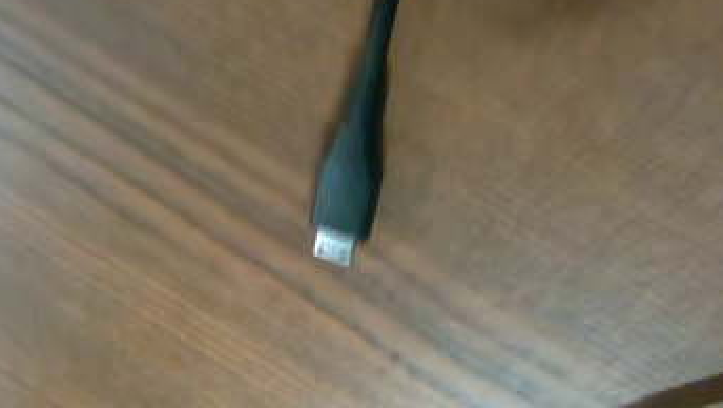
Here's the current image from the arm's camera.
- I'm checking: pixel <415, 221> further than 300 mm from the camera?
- No
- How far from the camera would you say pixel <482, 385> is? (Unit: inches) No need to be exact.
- 7 in
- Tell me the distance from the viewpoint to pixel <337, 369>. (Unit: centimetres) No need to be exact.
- 19 cm
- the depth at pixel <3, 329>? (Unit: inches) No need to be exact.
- 8 in
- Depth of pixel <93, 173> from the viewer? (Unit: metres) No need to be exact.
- 0.19 m
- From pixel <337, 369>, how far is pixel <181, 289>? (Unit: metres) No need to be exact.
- 0.05 m
